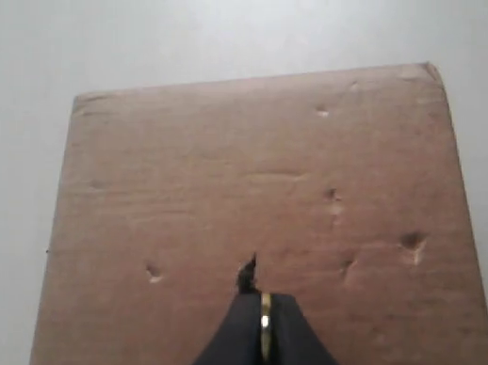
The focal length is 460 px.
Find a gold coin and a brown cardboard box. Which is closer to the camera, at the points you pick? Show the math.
Gold coin: at (264, 319), depth: about 10.1 cm
Brown cardboard box: at (248, 169), depth: about 15.1 cm
Comparison: 10.1 < 15.1
Closer: gold coin
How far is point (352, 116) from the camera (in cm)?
15.2
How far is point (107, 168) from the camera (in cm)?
16.0
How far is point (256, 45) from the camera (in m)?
0.30
